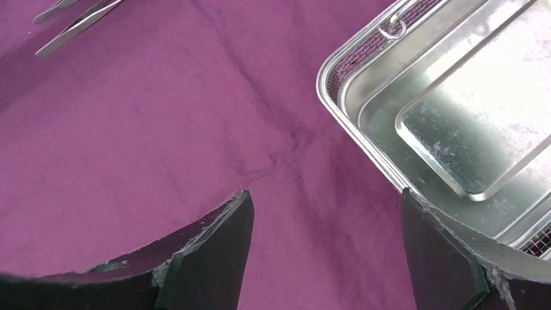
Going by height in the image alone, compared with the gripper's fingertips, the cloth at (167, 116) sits higher.
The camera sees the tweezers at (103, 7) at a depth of 15.9 in.
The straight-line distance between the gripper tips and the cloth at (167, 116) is 10.0 in.
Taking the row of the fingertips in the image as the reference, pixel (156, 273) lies below it.
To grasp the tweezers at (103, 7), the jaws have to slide left.
